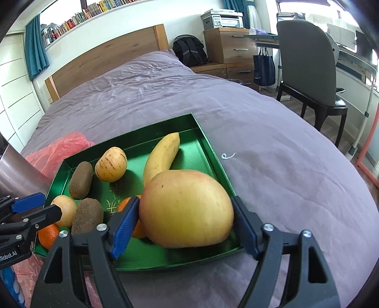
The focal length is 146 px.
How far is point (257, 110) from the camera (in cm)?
26.9
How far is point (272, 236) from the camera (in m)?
0.060
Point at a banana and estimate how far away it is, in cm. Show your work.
Position in the image: (161, 156)
Edge pixels: (149, 154), (171, 165)
Size in pixels = sqrt((171 - 149)^2 + (165 - 154)^2) = 25 px
True size ≈ 3.3 cm
Depth = focal length * true size / size in pixels = 146 * 3.3 / 25 = 19.3 cm
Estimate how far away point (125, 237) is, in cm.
7.8
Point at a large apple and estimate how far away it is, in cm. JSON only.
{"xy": [187, 208], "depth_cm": 8.3}
